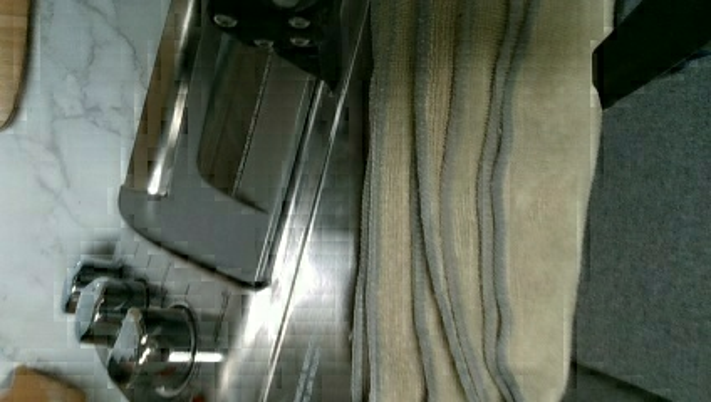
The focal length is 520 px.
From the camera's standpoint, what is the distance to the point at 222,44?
189mm

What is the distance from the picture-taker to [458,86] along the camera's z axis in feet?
0.670

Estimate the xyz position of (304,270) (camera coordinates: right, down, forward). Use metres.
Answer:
(-0.025, 0.032, 0.222)

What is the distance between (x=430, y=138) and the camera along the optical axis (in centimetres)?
20.5

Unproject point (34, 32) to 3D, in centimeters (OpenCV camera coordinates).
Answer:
(-21.5, -10.7, 33.8)

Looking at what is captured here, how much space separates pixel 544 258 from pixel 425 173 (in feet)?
0.205

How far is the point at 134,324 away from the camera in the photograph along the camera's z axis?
22.1 centimetres

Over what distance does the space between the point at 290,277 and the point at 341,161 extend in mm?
54

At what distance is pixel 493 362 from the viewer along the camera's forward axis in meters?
0.208

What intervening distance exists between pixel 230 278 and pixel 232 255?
24 millimetres

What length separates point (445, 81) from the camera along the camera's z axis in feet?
0.673

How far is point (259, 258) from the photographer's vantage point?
0.701ft

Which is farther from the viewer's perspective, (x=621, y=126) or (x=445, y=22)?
(x=621, y=126)

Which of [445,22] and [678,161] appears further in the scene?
[678,161]

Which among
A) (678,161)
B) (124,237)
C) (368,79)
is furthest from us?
(678,161)

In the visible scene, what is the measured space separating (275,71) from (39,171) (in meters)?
0.216

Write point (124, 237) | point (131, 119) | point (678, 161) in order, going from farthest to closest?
point (678, 161) → point (131, 119) → point (124, 237)

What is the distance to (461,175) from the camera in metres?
0.204

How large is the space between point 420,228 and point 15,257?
290mm

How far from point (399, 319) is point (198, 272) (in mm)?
98

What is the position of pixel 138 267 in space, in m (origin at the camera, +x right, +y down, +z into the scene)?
(-0.126, 0.040, 0.290)

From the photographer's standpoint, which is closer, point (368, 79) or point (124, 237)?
point (368, 79)

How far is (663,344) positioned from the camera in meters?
0.467
